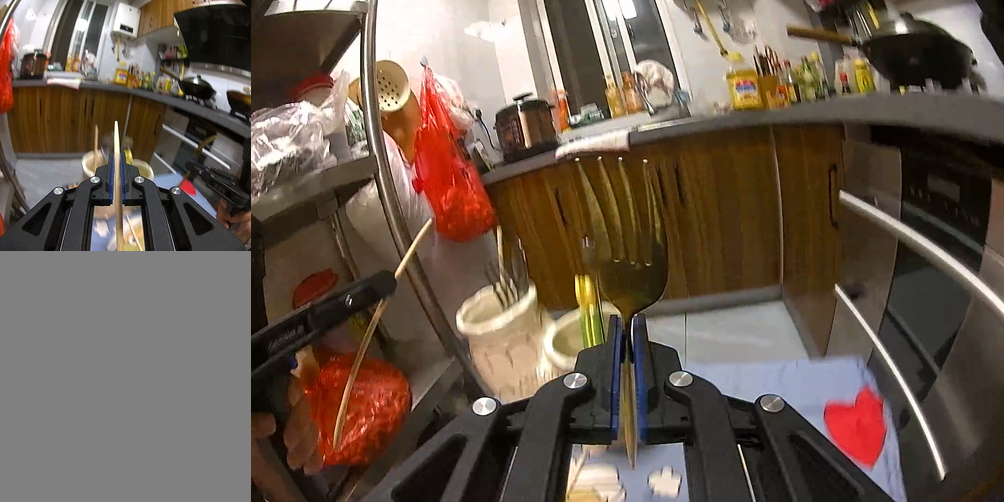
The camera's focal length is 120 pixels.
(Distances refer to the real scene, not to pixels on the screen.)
Q: For the log: distance between the point at (134, 173) and the point at (105, 28)? A rough figure will do.
A: 2.0 m
Q: Hey, which is nearer the camera, the cream ceramic utensil holder located at (90, 166) or the point at (158, 79)?
A: The cream ceramic utensil holder located at (90, 166)
Q: is the blue cloth located at (164, 179) closer than 0.16 m to the camera
Answer yes or no.
A: No
Q: hey which is further back, the point at (118, 56) or the point at (45, 165)
A: The point at (118, 56)
